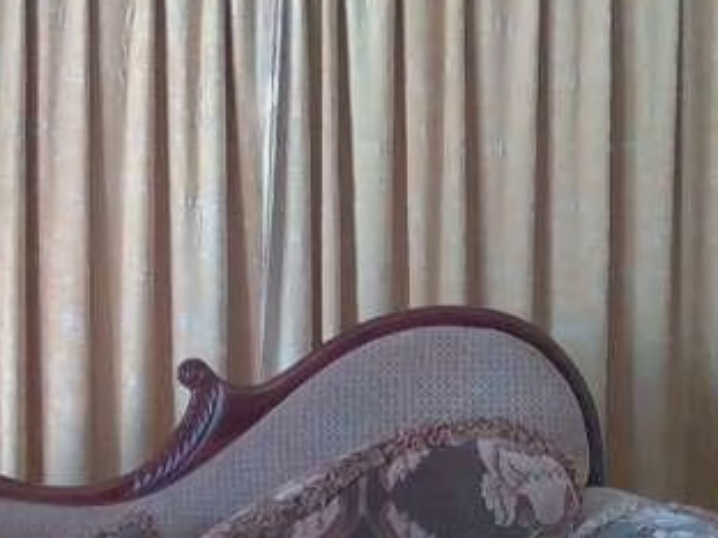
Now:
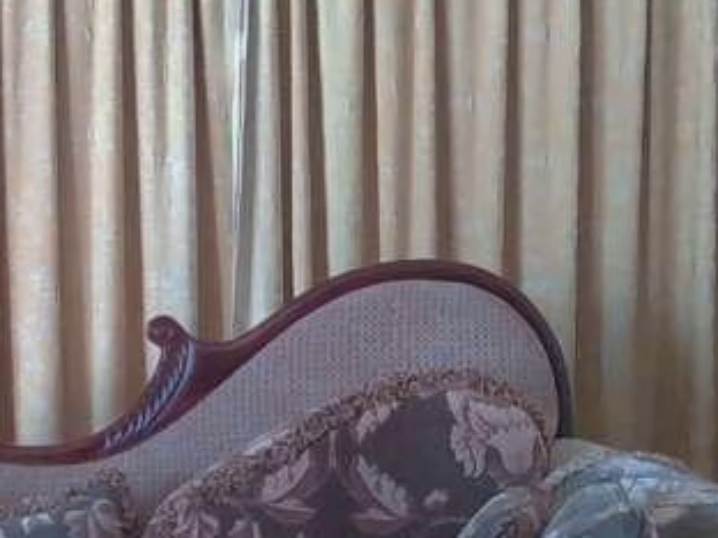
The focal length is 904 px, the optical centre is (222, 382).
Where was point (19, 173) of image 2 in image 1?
[52, 214]
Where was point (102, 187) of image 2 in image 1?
[133, 228]
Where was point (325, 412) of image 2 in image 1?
[355, 458]
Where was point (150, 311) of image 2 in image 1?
[180, 353]
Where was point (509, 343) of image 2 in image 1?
[540, 391]
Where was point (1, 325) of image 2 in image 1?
[31, 363]
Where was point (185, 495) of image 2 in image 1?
out of view
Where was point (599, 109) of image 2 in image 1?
[629, 155]
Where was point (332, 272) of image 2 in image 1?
[361, 317]
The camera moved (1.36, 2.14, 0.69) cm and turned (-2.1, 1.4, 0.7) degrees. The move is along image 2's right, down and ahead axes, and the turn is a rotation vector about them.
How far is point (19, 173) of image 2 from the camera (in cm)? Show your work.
In image 1: (52, 214)
Lens distortion: small
With the camera's turn undone = (52, 214) rotated by (2.1, -1.4, -0.7) degrees = (25, 181)
Shift in y = 181 − 173 = 8 px, too small to triangulate
Depth ≈ 234.4 cm
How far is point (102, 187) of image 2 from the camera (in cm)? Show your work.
In image 1: (133, 228)
Lens distortion: small
With the camera's turn undone = (133, 228) rotated by (2.1, -1.4, -0.7) degrees = (108, 194)
Shift in y = 194 − 187 = 7 px, too small to triangulate
Depth ≈ 233.1 cm
